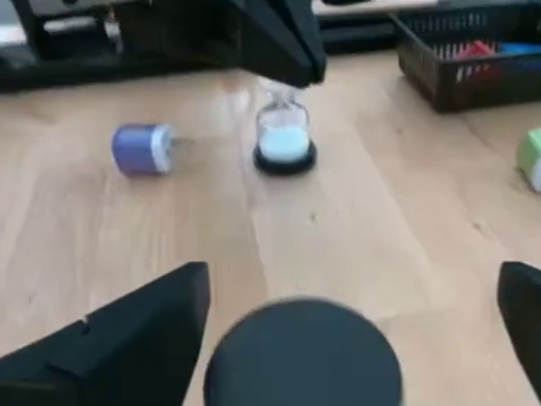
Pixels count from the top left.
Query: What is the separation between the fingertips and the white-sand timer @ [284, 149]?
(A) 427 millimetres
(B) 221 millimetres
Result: B
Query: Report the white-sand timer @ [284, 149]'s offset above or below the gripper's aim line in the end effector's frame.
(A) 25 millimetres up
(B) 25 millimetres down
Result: B
